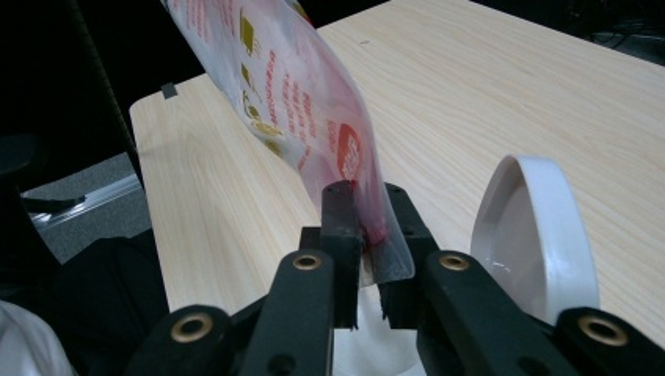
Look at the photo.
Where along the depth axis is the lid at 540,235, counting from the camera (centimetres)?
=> Depth: 9.1 centimetres.
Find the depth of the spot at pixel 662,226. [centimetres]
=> The depth is 27.3 centimetres.
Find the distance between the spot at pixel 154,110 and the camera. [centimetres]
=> It's about 51.0 centimetres away.
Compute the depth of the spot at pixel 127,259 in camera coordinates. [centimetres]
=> Somewhere near 42.9 centimetres.
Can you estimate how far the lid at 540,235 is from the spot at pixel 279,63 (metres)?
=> About 0.096 metres apart.
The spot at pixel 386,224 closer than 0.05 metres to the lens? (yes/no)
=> no
